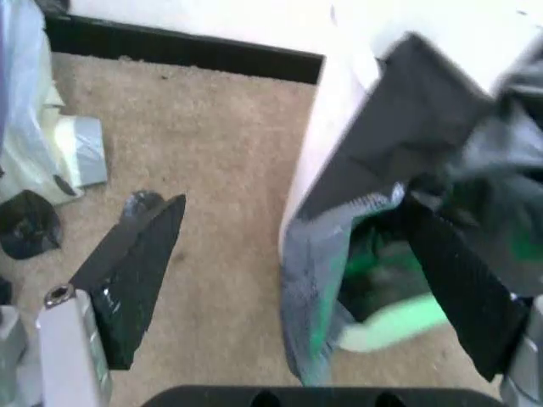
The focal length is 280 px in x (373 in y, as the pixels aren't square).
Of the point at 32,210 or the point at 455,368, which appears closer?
the point at 32,210

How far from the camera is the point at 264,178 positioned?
0.464m

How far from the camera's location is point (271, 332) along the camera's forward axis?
0.359 meters

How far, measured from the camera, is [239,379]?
327mm

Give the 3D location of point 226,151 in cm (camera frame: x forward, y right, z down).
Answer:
(46.9, -7.5, -7.0)

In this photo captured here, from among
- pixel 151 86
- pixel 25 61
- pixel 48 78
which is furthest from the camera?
pixel 151 86

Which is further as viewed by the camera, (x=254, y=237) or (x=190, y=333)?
(x=254, y=237)

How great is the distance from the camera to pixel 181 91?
0.504 meters

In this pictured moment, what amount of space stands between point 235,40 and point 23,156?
1.198ft

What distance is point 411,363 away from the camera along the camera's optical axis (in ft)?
1.259

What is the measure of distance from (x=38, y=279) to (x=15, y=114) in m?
0.142

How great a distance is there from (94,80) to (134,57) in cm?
7.8

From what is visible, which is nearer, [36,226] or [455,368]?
[36,226]

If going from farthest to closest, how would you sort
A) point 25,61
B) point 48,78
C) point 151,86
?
1. point 151,86
2. point 48,78
3. point 25,61

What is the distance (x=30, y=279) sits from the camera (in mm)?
320

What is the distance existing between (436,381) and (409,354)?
4.3cm

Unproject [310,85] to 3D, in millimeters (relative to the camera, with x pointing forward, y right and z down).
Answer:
(601, 88, -198)

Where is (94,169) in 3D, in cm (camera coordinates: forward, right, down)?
(37.0, -23.8, -3.7)

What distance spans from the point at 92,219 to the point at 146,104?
0.591ft

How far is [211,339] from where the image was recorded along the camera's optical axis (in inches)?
13.31

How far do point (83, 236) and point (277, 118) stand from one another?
13.78 inches

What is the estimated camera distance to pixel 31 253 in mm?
330

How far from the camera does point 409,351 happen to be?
390 millimetres
